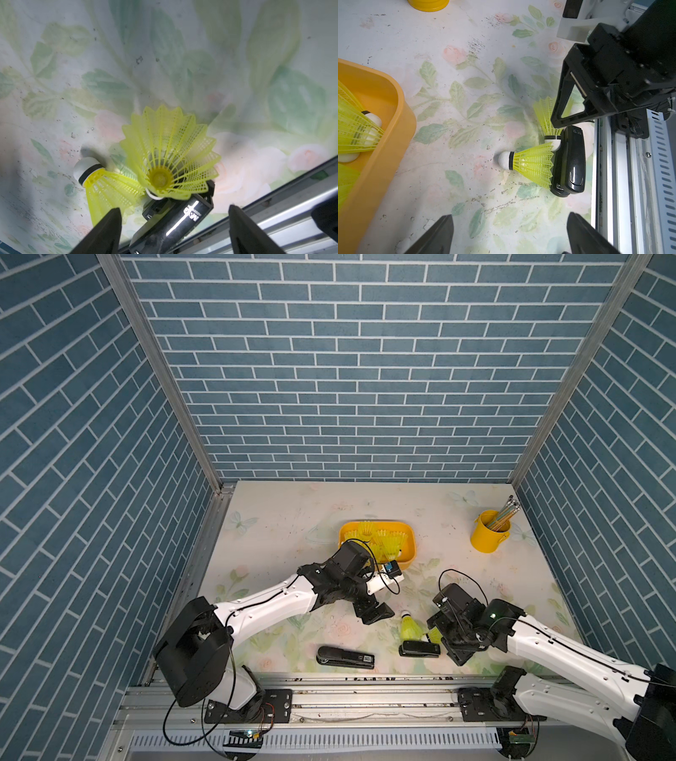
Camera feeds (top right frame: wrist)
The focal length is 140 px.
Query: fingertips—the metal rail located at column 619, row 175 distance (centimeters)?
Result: 24.5
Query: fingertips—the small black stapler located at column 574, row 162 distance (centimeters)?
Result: 13.9
